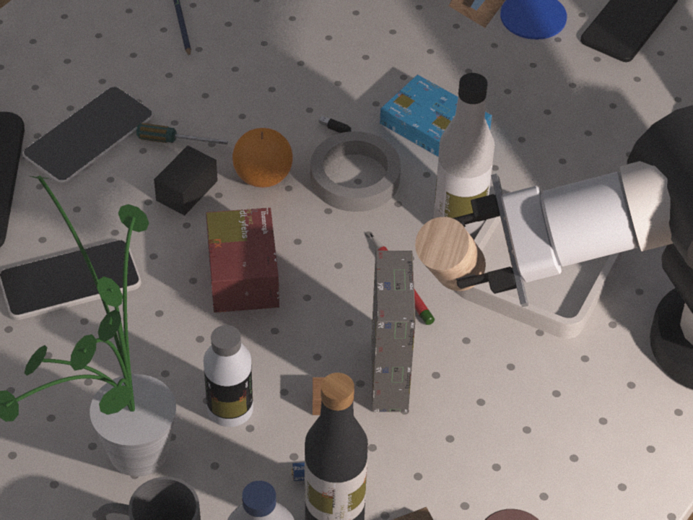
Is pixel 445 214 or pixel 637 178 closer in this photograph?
pixel 637 178

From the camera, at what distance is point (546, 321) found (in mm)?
1893

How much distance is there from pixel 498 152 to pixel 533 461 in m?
0.437

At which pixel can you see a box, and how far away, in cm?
[393, 330], 172.5 cm

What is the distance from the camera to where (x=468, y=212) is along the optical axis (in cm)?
194.0

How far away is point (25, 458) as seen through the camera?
1.791m

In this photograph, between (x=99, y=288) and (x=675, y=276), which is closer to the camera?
(x=99, y=288)

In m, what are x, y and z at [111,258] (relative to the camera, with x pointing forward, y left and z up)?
(1.952, 0.264, 0.002)

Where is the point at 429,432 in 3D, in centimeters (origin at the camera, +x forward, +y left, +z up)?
(182.0, -8.7, -18.1)

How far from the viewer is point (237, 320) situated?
1.910 metres

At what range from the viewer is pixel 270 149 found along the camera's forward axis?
198.9cm

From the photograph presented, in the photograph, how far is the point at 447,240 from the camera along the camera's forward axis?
1.541 m

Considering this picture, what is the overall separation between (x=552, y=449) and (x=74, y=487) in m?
0.495

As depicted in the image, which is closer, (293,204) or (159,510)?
(159,510)

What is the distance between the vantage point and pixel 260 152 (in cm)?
198.7

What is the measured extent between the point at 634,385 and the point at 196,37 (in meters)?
0.729

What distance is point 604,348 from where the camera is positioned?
1894 millimetres

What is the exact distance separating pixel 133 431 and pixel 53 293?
26.3 cm
